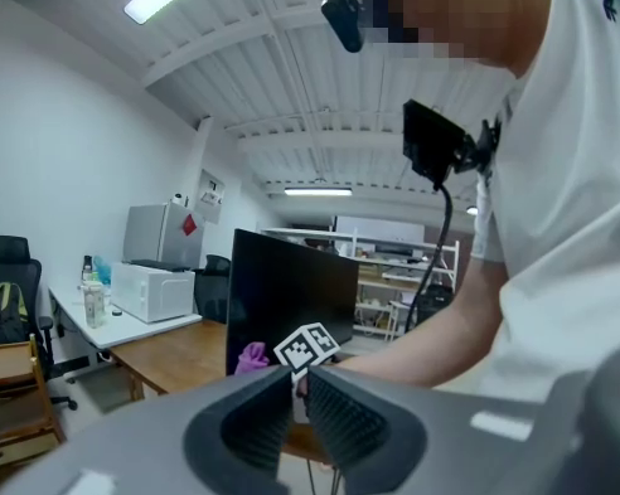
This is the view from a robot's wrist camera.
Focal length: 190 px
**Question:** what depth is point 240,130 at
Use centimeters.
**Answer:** 228cm

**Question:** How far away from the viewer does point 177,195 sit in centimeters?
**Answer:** 142cm

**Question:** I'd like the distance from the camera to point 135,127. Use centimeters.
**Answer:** 120cm

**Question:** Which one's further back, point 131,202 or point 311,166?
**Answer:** point 311,166

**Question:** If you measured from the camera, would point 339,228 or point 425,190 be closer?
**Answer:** point 425,190

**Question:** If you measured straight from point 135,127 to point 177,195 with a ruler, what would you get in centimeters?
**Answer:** 82cm

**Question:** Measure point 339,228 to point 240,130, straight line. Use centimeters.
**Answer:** 319cm

